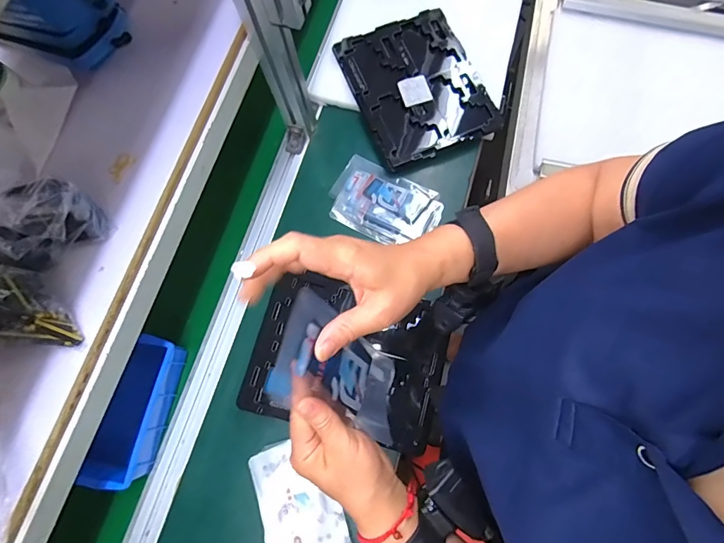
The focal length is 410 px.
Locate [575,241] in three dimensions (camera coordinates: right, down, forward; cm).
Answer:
(20.0, -2.8, 36.8)

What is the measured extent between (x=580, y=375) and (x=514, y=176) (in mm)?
560

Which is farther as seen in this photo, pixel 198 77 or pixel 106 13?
pixel 198 77

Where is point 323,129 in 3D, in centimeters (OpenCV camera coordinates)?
(-6.6, -25.4, 74.1)

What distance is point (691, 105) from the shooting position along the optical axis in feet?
2.867

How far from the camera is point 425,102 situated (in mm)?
718

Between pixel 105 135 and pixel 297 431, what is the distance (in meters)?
0.448

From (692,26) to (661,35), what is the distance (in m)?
0.051

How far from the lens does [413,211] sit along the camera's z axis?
666mm

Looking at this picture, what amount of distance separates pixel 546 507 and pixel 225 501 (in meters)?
0.524

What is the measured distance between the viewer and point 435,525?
33.8cm

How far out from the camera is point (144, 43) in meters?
0.539

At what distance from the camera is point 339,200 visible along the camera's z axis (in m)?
0.702

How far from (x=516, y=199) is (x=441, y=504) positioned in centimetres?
28.0

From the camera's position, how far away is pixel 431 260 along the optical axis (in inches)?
12.71

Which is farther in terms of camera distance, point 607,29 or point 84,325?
point 607,29

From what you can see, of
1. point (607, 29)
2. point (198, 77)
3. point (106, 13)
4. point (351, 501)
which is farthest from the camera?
point (607, 29)

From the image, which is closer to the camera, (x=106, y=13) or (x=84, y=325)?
(x=84, y=325)

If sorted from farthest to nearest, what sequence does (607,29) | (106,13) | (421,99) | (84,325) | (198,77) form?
(607,29) > (421,99) > (198,77) > (106,13) > (84,325)

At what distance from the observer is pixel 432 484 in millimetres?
343

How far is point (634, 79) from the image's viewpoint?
0.870 meters

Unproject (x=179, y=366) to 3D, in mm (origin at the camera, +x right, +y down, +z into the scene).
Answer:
(-270, 143, 630)

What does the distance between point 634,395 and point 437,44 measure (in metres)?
0.739
